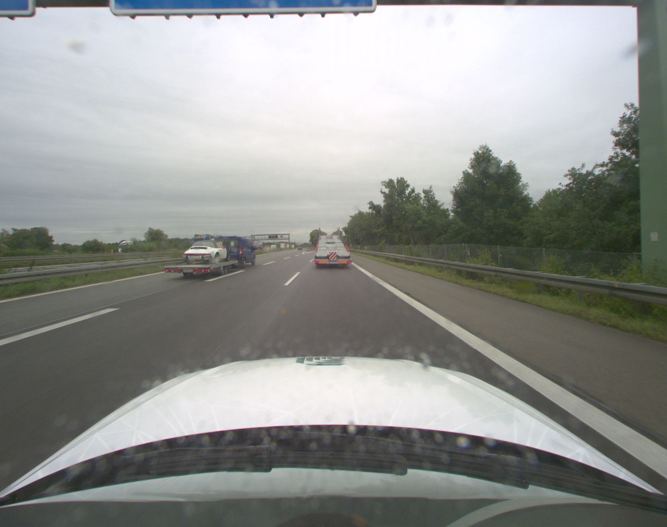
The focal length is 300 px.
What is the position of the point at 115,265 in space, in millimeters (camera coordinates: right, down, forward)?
(-10761, 87, 14110)

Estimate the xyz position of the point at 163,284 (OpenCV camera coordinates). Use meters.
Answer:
(-7.07, 0.84, 12.02)

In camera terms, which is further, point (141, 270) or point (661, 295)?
point (141, 270)

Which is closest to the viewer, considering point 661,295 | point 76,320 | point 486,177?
point 661,295

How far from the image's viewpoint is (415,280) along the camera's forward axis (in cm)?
1292

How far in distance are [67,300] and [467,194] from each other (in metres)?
32.2

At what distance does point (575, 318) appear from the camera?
6297 mm

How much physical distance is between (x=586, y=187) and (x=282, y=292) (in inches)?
674

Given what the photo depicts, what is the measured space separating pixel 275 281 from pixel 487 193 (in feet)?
85.0

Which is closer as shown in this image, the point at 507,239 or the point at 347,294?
the point at 347,294

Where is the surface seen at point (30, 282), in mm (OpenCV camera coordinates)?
(-10175, 634, 9467)

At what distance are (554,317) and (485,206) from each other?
25876mm

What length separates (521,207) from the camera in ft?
97.4

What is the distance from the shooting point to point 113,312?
667 cm

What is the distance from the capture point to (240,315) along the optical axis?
6.46 m

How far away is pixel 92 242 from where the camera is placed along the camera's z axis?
147 ft

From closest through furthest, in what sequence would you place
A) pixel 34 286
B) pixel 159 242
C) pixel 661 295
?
pixel 661 295 → pixel 34 286 → pixel 159 242

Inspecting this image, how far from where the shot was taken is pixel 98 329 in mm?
5374

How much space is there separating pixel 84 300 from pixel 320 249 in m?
16.1

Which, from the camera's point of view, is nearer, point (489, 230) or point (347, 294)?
point (347, 294)

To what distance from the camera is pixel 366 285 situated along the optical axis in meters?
11.3

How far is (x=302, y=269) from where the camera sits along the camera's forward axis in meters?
19.3

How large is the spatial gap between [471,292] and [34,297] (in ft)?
44.0
